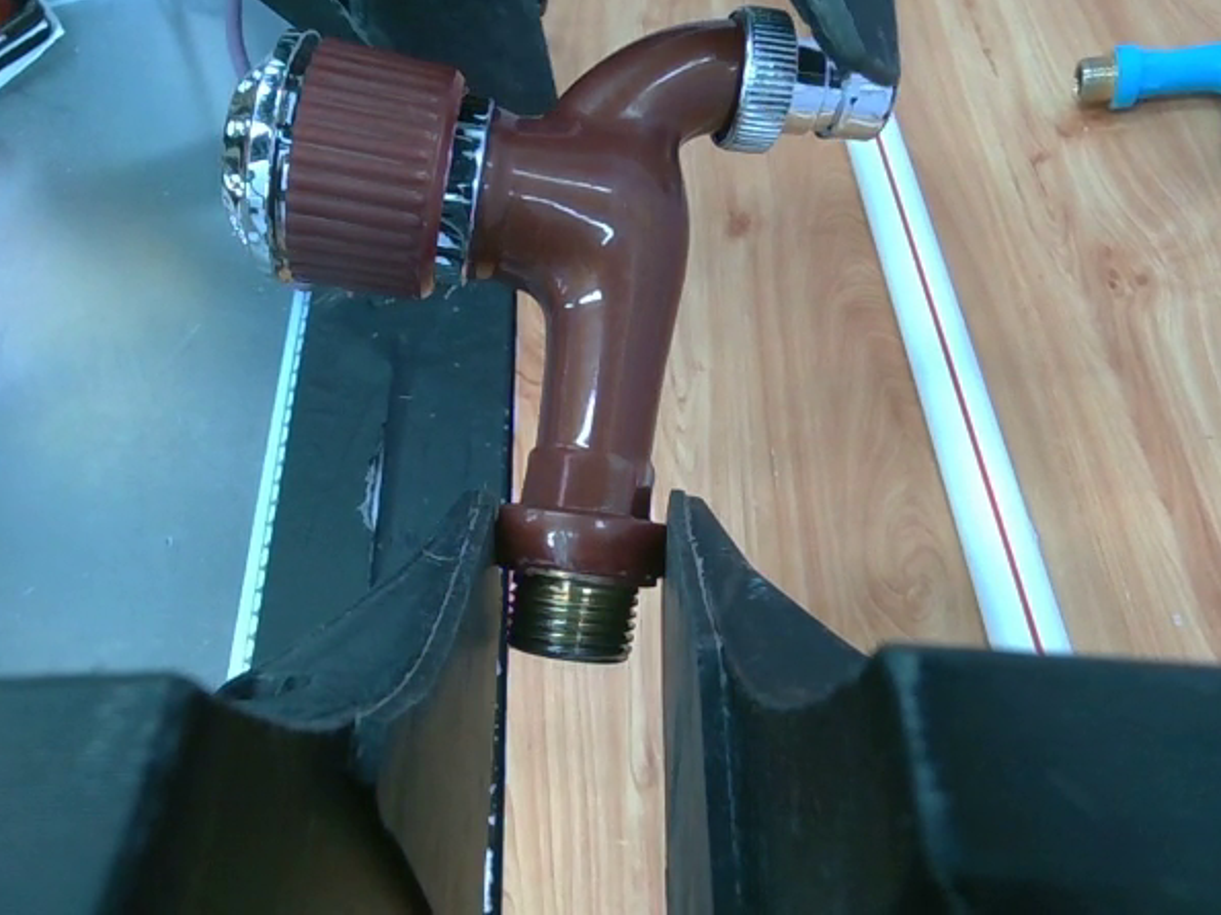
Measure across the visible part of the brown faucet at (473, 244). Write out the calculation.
Actual size ≈ 7.1 cm
Opposite edges: (229, 125), (670, 340)
Size in pixels = sqrt((670 - 229)^2 + (340 - 125)^2) = 491 px
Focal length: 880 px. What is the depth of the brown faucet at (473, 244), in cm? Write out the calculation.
Distance from the camera = focal length * actual size / size in pixels = 880 * 7.1 / 491 = 12.7 cm
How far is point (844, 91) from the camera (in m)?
0.14
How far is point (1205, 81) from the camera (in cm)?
38.7
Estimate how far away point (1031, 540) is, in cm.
31.4
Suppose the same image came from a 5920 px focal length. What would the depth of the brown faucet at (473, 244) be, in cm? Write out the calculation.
Distance from the camera = focal length * actual size / size in pixels = 5920 * 7.1 / 491 = 85.6 cm
